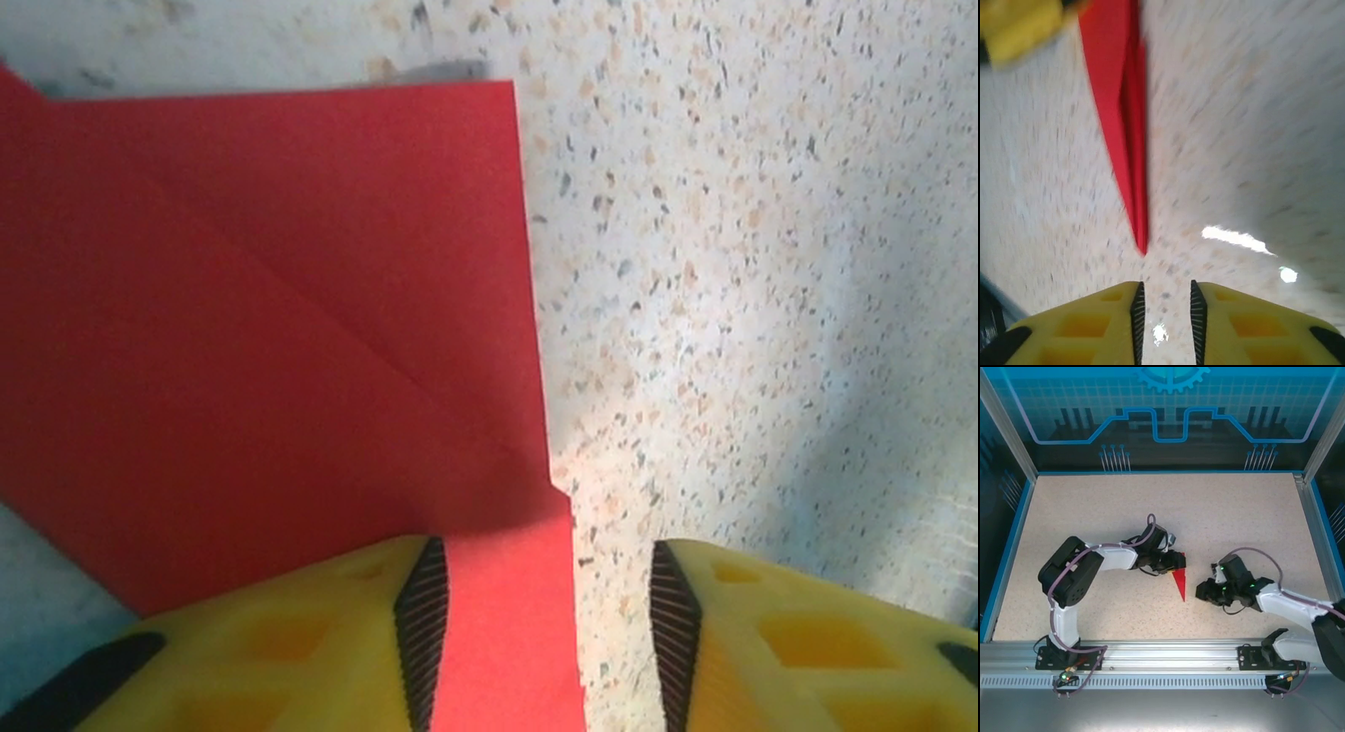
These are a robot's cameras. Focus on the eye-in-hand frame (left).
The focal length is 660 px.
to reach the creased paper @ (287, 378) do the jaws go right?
no
